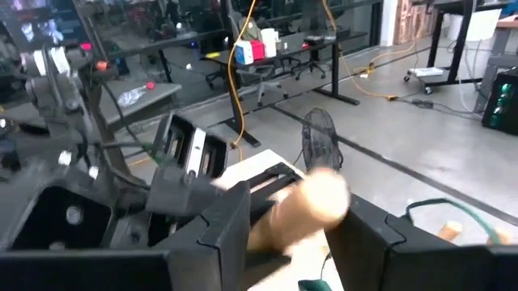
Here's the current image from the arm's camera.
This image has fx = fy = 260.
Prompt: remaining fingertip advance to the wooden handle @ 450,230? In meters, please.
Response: Along the gripper's pointing direction, the wooden handle @ 450,230 lies ahead of the fingertips by 0.177 meters.

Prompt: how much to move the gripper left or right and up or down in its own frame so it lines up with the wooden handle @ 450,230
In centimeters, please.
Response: To center the wooden handle @ 450,230 on the tool axis, the gripper moves 22.8 centimeters to the right and 16.4 centimeters down.

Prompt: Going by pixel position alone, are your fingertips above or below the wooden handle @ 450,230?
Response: The fingertips appear above the wooden handle @ 450,230 in the photo.

